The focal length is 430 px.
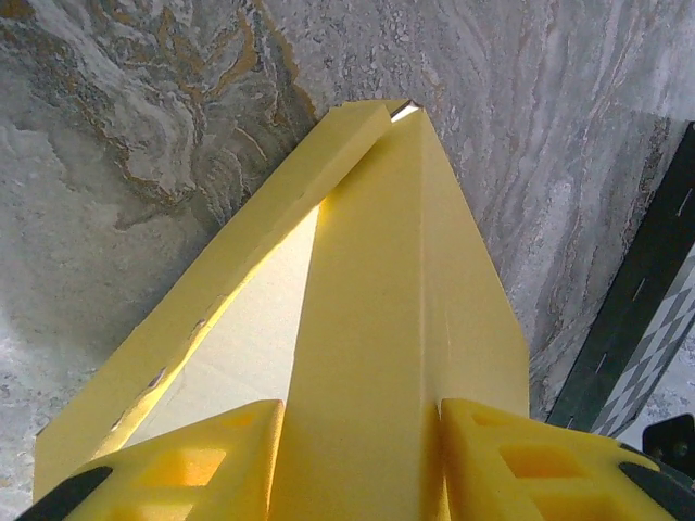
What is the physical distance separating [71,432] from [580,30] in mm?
251

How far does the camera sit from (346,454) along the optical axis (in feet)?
0.259

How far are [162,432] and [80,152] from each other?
9.7 centimetres

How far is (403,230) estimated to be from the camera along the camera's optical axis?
10.4cm

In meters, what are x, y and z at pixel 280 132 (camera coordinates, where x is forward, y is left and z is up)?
(0.131, 0.022, 0.039)

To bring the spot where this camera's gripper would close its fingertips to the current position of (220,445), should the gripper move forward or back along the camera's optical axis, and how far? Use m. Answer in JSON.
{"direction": "back", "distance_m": 0.022}

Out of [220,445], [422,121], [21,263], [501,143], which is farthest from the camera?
[501,143]

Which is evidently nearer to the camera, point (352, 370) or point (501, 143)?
point (352, 370)

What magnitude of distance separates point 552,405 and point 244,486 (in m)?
0.456

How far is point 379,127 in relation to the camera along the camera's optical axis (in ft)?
0.404

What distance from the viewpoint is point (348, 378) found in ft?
0.289

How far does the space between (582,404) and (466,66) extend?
38.1cm

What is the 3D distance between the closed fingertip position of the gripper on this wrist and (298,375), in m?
0.017

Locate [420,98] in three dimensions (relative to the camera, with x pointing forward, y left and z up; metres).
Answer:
(0.157, -0.025, 0.060)

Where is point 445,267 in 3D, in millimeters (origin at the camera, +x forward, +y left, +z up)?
(115, -25, -2)

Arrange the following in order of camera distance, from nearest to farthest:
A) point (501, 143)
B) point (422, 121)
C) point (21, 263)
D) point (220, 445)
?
point (220, 445), point (21, 263), point (422, 121), point (501, 143)

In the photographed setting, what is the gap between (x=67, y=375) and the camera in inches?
4.89

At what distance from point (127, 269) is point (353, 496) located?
0.089 meters

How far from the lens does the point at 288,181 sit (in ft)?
0.398

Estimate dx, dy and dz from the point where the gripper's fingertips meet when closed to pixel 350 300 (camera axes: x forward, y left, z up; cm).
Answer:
(0.6, 0.2, 2.6)

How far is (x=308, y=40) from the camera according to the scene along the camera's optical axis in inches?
4.85

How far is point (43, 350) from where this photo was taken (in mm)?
117

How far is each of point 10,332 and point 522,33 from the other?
0.675ft

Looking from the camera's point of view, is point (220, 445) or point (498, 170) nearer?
point (220, 445)

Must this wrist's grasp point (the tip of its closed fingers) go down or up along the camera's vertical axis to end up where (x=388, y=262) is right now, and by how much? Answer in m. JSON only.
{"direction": "up", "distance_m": 0.035}

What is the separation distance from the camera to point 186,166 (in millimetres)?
118

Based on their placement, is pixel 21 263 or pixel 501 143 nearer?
pixel 21 263
